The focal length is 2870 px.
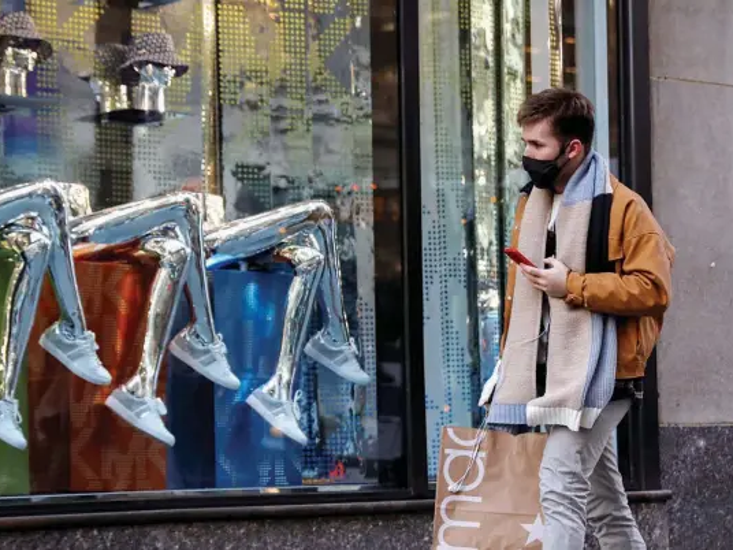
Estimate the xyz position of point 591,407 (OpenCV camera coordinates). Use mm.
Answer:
(675, 396, 8628)

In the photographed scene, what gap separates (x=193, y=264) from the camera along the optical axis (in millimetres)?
10985

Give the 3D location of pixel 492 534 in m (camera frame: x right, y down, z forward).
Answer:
(0.40, 0.82, 9.07)

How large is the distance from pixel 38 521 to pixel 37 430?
1.42 ft

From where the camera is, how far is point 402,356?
11692 mm

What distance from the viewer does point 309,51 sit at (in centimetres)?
1163

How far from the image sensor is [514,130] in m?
12.3

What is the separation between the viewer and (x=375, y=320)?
11.6 metres

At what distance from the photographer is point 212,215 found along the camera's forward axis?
1110cm

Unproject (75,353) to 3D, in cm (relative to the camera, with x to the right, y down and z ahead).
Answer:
(-107, 29, 1053)

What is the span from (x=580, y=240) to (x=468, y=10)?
3.59 metres

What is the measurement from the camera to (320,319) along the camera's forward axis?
1151 cm

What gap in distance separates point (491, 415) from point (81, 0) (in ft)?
9.07

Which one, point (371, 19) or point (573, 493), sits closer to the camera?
point (573, 493)

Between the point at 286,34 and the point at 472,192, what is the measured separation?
1166 mm

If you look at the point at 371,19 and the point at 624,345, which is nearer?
the point at 624,345

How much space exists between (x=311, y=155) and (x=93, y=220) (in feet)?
4.14

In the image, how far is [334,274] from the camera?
37.9 feet

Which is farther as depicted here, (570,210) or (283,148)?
(283,148)

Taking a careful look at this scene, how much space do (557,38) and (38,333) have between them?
3.17m

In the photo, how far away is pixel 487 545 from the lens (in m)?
9.05
